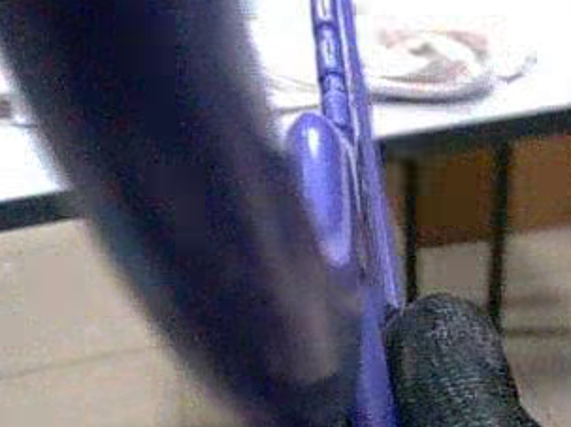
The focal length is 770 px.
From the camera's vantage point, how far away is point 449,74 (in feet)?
1.35

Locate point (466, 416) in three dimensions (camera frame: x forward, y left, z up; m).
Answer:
(0.065, -0.016, -0.018)

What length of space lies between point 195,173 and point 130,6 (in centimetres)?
1.3

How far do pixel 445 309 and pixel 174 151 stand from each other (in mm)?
40

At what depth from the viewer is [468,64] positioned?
409 mm

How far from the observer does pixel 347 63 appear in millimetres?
114

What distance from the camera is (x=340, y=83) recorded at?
10.9 cm

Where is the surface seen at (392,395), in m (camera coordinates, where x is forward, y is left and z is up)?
(0.073, -0.011, -0.018)

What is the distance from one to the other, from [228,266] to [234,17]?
0.76 inches

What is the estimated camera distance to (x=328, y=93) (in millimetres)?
109

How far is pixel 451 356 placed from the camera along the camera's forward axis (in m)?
0.07

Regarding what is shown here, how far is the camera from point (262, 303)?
63 mm

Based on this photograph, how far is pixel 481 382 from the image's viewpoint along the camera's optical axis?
69mm

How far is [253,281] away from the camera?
0.06 metres

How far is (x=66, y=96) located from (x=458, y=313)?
0.05 meters

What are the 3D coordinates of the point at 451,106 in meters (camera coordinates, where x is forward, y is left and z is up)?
(0.405, -0.088, 0.056)
